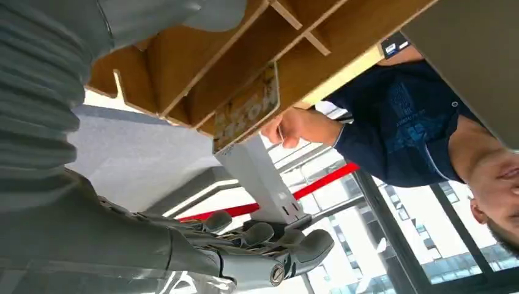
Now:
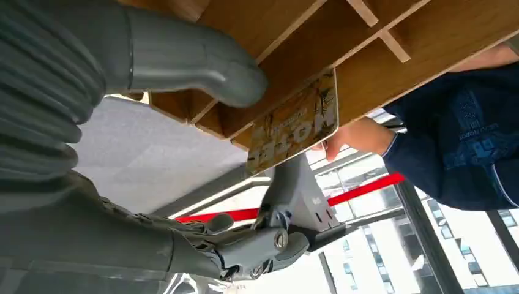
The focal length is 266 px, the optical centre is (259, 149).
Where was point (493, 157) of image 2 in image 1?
[424, 139]
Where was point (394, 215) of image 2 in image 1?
[356, 203]
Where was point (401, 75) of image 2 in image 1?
[326, 65]
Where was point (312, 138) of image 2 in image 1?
[261, 114]
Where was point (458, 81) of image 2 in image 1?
[392, 75]
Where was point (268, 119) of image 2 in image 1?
[227, 107]
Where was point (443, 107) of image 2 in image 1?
[383, 98]
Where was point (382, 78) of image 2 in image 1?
[312, 68]
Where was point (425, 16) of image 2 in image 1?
[336, 21]
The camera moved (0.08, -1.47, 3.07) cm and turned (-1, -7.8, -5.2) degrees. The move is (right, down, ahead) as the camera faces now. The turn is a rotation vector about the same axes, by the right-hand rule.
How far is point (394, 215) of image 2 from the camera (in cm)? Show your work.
Match in image 1: (356, 203)
Lens distortion: small
With the camera's turn undone = (356, 203) rotated by (1, 7.8, 5.2) degrees = (393, 212)
Shift in y = 212 − 215 = -3 px, too small to triangulate
Estimated depth ≈ 307.1 cm
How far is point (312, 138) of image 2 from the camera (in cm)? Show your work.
Match in image 1: (261, 114)
Lens distortion: small
With the camera's turn undone = (261, 114) rotated by (1, 7.8, 5.2) degrees = (301, 111)
Shift in y = 111 − 138 = -27 px
Pixels from centre = 111 − 149 = -38 px
Depth = (focal length × move down − pixels from centre × move ahead) / shift = (266 × (-1.47) − (-38) × 3.07) / (-27) = (-391.02 − (-116.66)) / (-27) = -274.36 / (-27) = 10.2 cm
